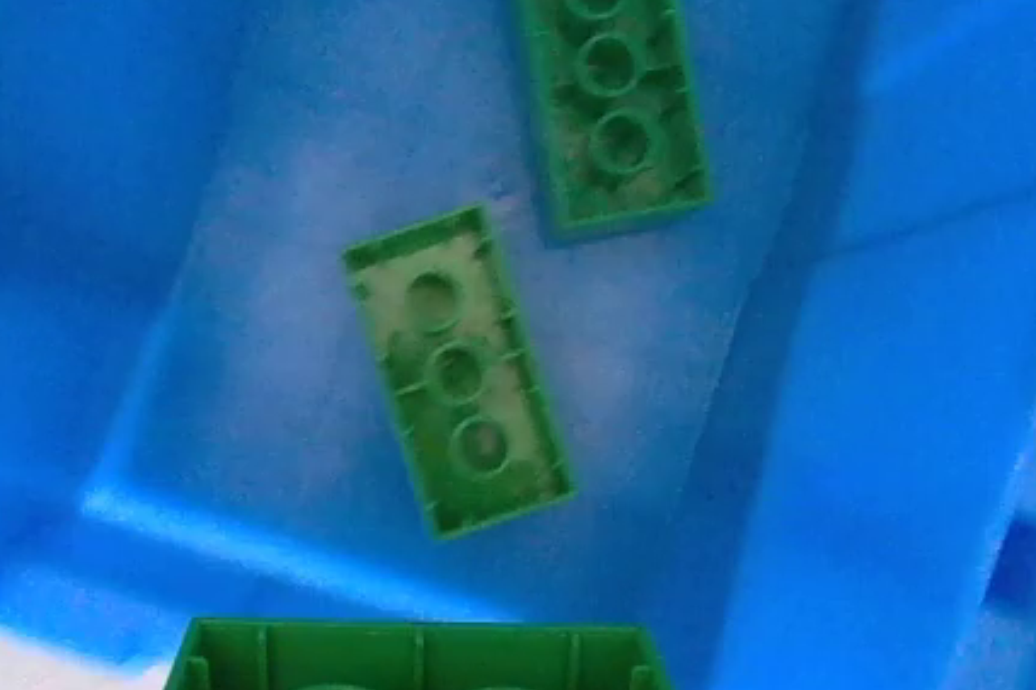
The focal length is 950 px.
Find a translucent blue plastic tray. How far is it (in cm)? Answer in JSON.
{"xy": [3, 349], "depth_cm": 14.5}
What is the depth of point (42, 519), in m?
0.18
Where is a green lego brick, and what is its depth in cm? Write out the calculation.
Location: (475, 429)
Edges: (411, 228), (505, 519)
Size in pixels = √((505 - 411)² + (519 - 228)²) = 306 px
True size ≈ 6.3 cm
Depth = focal length · true size / size in pixels = 950 · 6.3 / 306 = 19.6 cm
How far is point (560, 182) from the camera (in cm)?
19.3
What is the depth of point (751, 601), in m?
0.17
